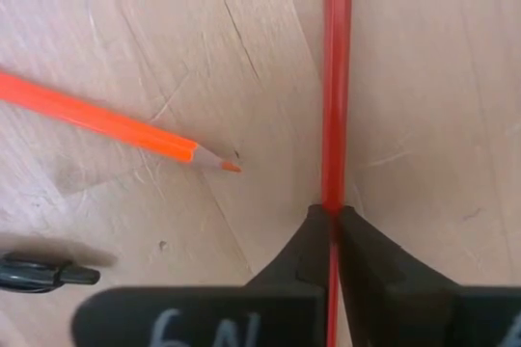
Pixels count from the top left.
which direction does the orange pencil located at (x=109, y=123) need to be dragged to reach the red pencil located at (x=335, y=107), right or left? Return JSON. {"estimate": "right"}
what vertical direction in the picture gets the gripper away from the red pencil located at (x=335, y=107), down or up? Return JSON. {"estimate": "down"}
